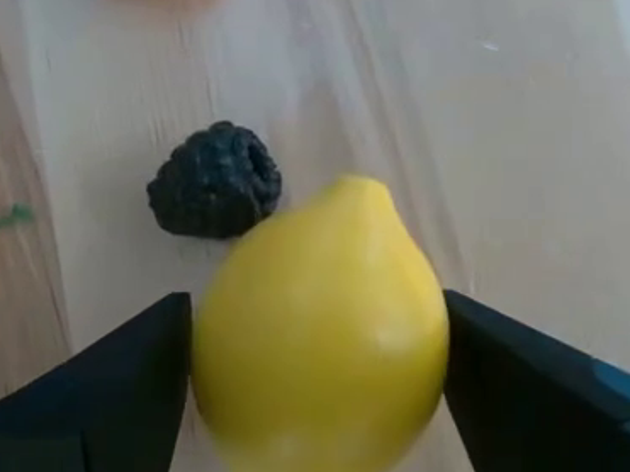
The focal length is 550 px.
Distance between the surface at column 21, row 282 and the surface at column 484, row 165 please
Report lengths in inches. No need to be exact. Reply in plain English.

Looks like 4 inches.

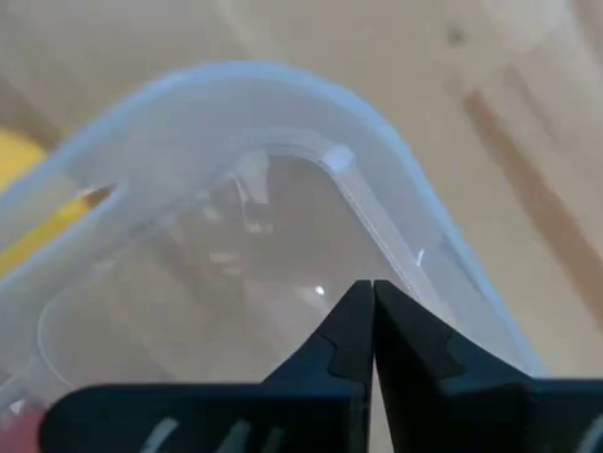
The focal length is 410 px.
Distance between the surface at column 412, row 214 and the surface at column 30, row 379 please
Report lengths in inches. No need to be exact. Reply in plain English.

Looks like 6 inches.

